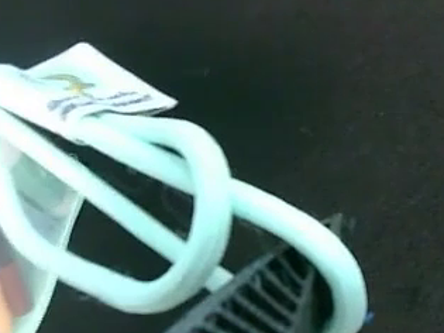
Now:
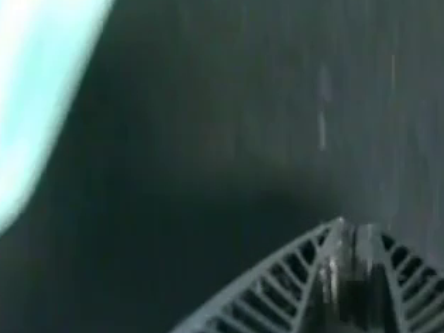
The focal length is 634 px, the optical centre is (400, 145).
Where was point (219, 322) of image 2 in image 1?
on the gripper
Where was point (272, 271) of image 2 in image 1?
on the gripper
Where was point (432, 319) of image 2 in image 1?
on the gripper
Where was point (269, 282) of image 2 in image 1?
on the gripper
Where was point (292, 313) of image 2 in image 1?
on the gripper
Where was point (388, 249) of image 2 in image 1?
on the gripper
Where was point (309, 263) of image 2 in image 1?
on the gripper
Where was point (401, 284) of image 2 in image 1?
on the gripper
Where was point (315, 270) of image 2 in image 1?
on the gripper
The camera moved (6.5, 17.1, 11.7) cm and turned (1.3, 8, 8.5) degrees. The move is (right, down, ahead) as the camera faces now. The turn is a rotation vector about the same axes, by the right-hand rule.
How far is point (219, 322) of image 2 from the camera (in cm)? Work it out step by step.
Match in image 1: it moves with the camera, so can't triangulate
Estimated depth ≈ 10.2 cm
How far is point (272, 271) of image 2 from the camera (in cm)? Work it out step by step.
Match in image 1: it moves with the camera, so can't triangulate
Estimated depth ≈ 11.7 cm
